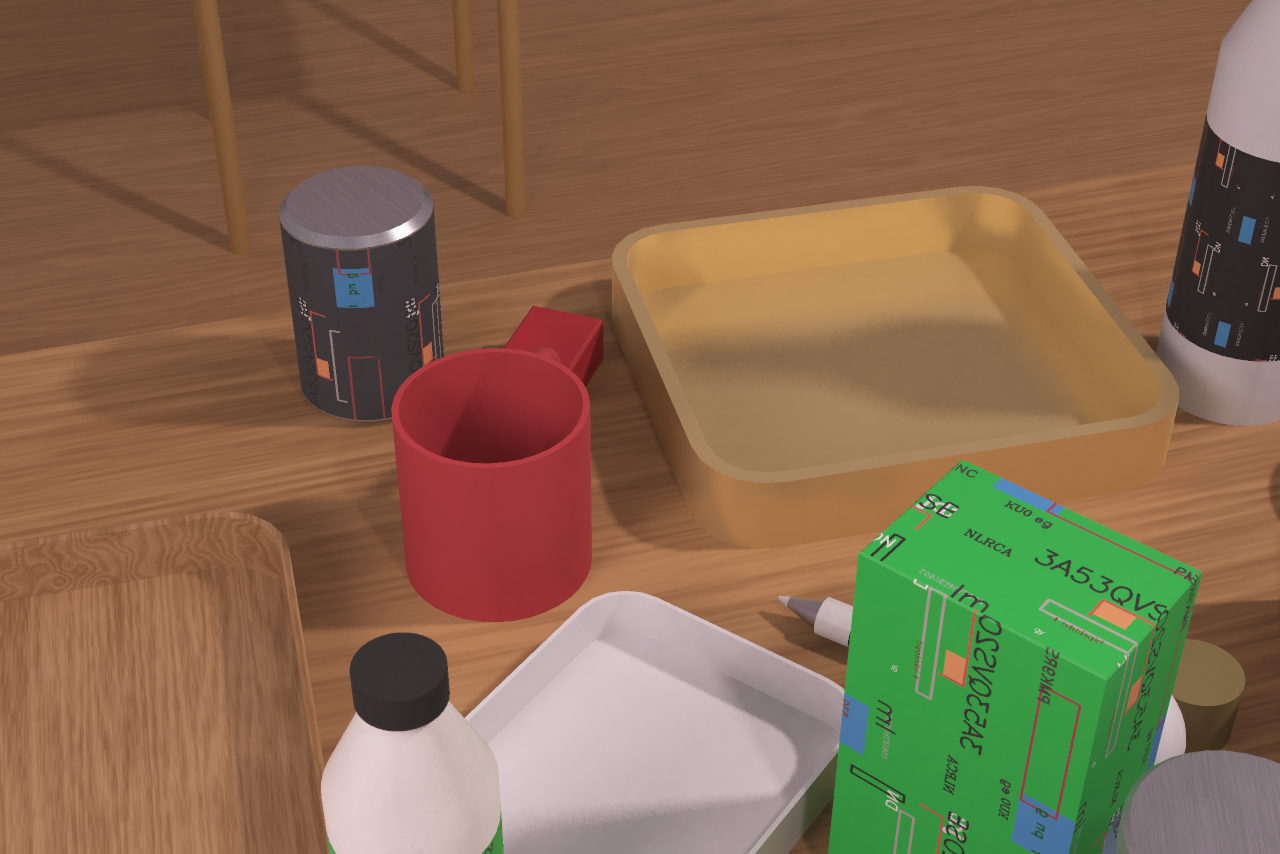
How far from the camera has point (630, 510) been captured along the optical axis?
2.964ft

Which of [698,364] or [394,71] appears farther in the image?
[394,71]

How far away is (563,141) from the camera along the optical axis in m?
2.813

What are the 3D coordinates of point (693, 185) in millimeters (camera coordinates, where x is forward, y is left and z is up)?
(2715, -76, 345)

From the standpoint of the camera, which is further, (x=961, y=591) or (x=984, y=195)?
(x=984, y=195)

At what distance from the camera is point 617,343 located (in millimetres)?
1012

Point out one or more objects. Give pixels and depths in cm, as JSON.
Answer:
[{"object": "tray", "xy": [658, 738], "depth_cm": 78.4}]

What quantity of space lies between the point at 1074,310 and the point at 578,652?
353mm

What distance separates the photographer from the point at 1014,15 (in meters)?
3.156

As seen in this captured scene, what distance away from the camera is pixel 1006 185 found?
8.921 feet

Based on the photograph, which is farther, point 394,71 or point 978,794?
point 394,71

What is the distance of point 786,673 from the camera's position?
790 millimetres

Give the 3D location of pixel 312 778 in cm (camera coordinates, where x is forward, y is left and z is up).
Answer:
(76.6, 13.2, -14.2)

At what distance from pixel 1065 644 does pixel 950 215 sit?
1.676 ft

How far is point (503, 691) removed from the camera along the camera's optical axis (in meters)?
0.776

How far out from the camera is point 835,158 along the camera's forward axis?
2.778m

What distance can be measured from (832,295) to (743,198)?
166.3 cm

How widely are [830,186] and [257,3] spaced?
3.560ft
